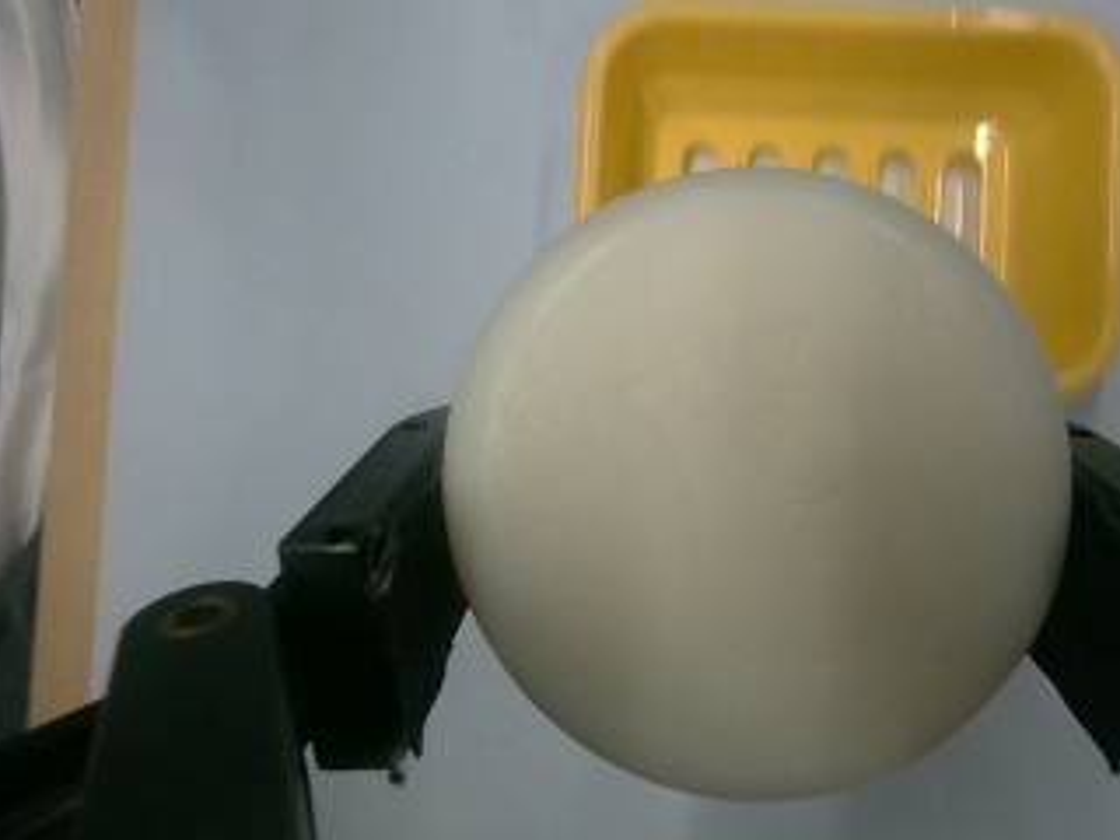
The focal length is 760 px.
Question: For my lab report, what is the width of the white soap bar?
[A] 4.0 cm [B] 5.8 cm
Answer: [B] 5.8 cm

